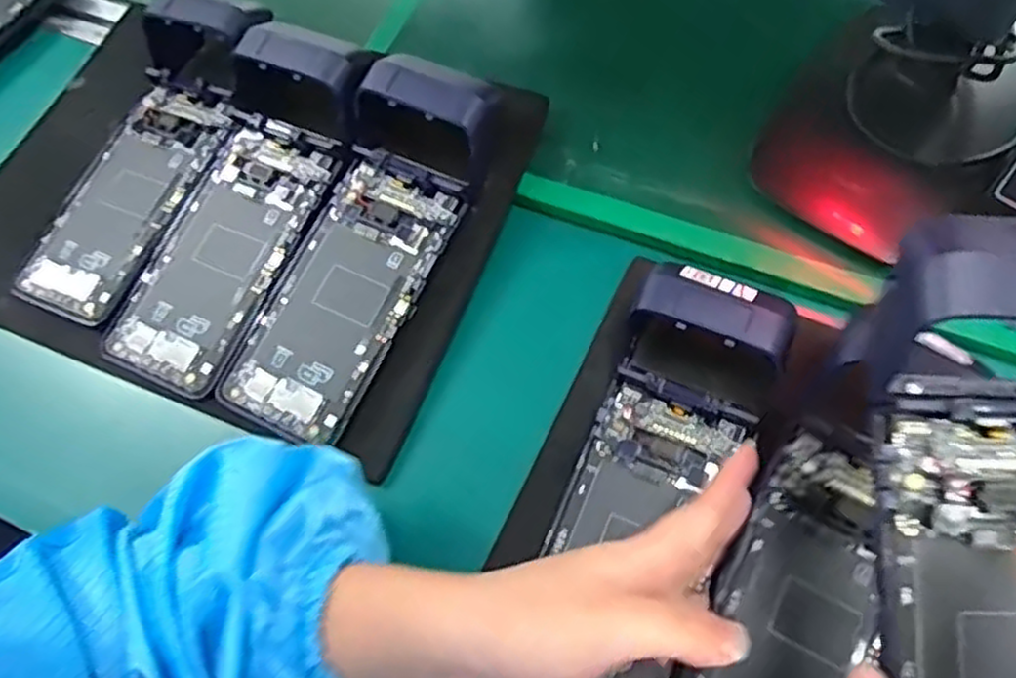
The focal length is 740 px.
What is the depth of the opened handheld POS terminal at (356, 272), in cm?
42.2
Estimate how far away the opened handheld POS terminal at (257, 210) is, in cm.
44.5
